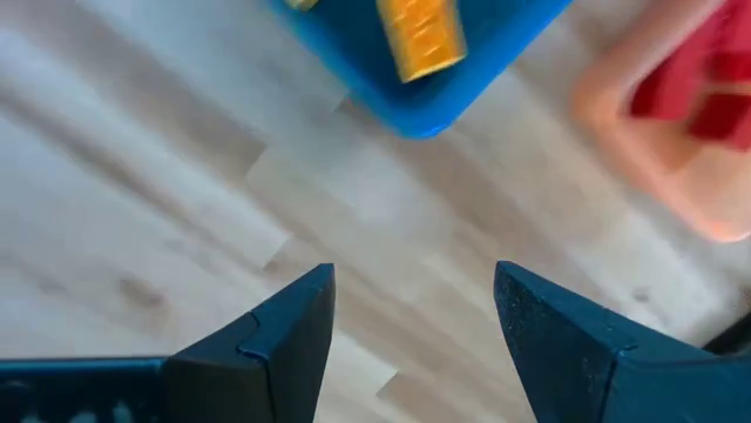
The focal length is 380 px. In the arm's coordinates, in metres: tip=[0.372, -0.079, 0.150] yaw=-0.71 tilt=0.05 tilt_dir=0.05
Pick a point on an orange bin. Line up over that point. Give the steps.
Orange bin: pixel (635, 153)
Where the gripper would land: (390, 165)
Gap right in the image ≈ 0.169 m
Gap up in the image ≈ 0.008 m
Image right, in the arm's axes = (cos(yaw), sin(yaw)) = (cos(-0.71), sin(-0.71)) = (0.758, -0.652)
Image up, in the arm's axes = (-sin(yaw), cos(yaw)) = (0.652, 0.758)
Move = gap right · image right + gap up · image up = 0.169 · (0.758, -0.652) + 0.008 · (0.652, 0.758) = (0.133, -0.104) m
Target = tip + move = (0.372, -0.079) + (0.133, -0.104) = (0.505, -0.183) m
Distance to move = √(0.133² + (-0.104)²) = 0.169 m
Lined up already (within 0.02 m)? 0.169 ≥ 0.02, so no
